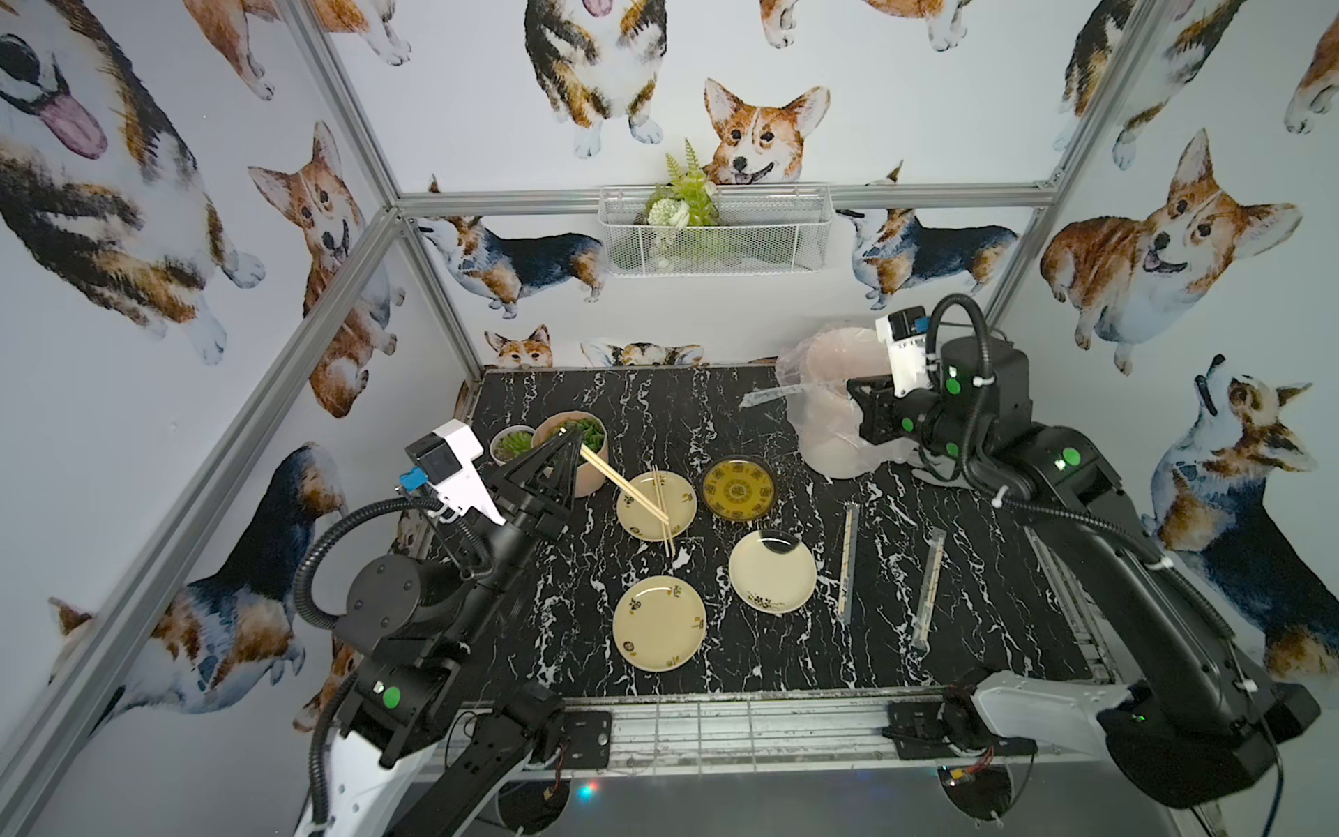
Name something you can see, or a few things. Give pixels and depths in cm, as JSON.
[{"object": "cream plate chipped right", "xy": [788, 578], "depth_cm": 89.7}, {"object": "cream plate", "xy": [657, 619], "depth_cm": 85.7}]
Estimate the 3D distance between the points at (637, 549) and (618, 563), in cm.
4.0
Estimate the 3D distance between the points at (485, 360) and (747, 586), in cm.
82.1
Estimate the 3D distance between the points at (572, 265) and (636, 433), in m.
0.376
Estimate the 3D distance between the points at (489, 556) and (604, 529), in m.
0.537
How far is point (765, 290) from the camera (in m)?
1.135
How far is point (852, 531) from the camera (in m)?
0.966
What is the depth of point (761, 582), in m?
0.891
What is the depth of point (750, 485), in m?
1.034
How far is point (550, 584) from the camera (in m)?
0.911
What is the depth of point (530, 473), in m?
0.465
